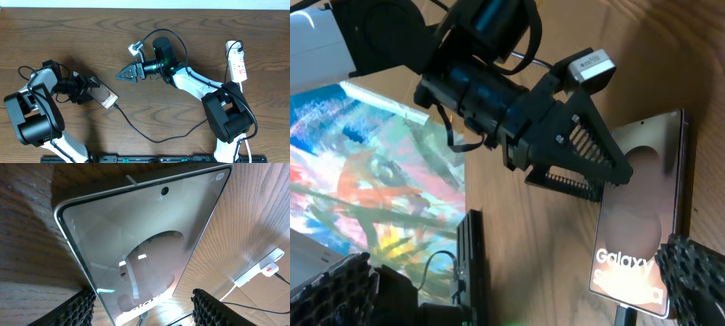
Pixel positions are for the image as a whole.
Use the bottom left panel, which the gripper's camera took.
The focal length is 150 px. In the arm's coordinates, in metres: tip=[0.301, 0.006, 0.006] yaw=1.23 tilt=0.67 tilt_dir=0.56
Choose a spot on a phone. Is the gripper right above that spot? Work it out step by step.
Phone: pixel (136, 240)
Going straight down, the gripper lands at: (135, 282)
Error right in the picture ≈ 0.003 m
Error up in the picture ≈ 0.042 m
Picture right, in the arm's axes = (cos(yaw), sin(yaw)) = (cos(1.23), sin(1.23)) = (0.334, 0.942)
Picture up, in the arm's axes = (-sin(yaw), cos(yaw)) = (-0.942, 0.334)
Move = error right · picture right + error up · picture up = 0.003 · (0.334, 0.942) + 0.042 · (-0.942, 0.334) = (-0.039, 0.017) m
New position = tip + move = (0.301, 0.006) + (-0.039, 0.017) = (0.262, 0.023) m
Length of the move = √((-0.039)² + 0.017²) = 0.043 m
Lined up (within 0.02 m)? 0.043 ≥ 0.02, so no
